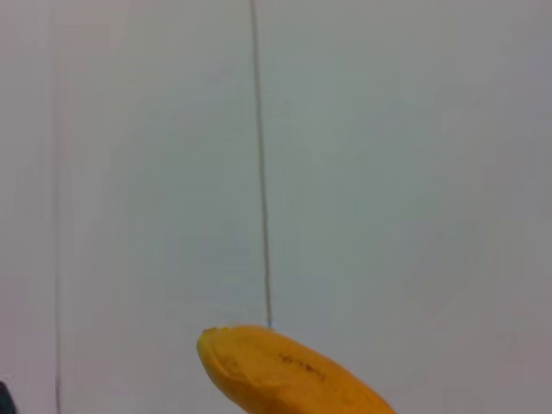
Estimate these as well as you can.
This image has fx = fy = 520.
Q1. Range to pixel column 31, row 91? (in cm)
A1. 74.7 cm.

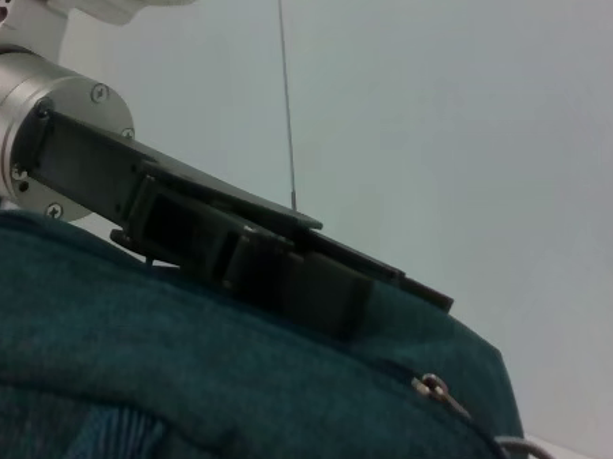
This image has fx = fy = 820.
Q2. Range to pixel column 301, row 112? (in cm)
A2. 65.5 cm.

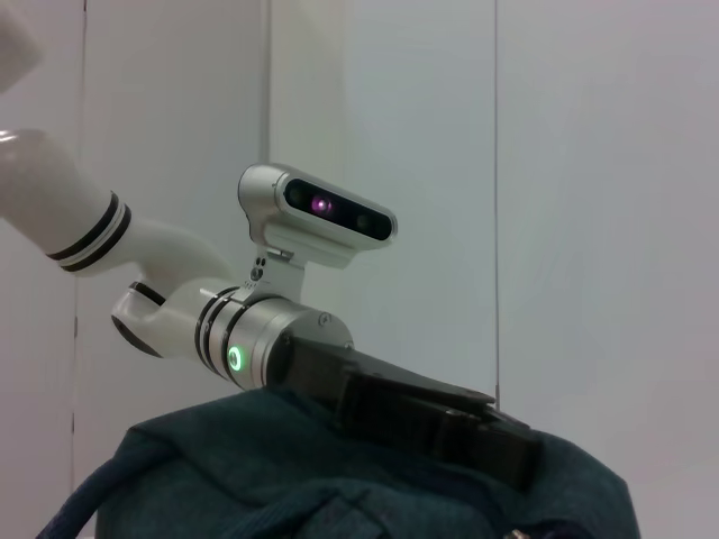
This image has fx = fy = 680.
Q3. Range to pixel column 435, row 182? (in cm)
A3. 81.1 cm.

